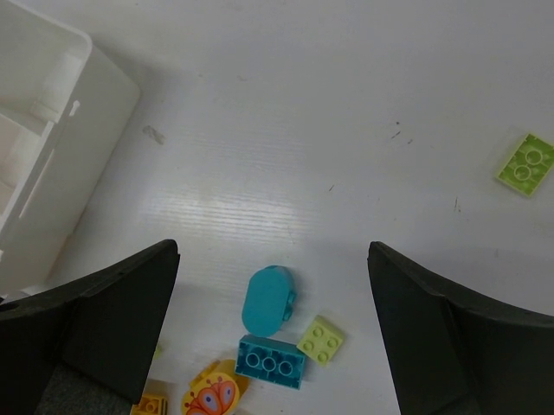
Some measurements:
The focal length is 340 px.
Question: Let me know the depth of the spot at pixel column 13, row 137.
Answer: about 39.8 cm

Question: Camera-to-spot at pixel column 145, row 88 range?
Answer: about 37.9 cm

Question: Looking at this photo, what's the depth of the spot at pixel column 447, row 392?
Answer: about 7.7 cm

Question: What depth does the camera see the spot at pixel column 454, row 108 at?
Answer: about 31.7 cm

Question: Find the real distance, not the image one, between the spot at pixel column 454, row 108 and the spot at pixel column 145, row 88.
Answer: about 32.4 cm

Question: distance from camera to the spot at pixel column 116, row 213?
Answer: about 37.6 cm

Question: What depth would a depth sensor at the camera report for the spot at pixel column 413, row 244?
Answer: about 31.7 cm

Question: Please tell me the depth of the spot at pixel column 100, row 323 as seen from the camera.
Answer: about 8.9 cm

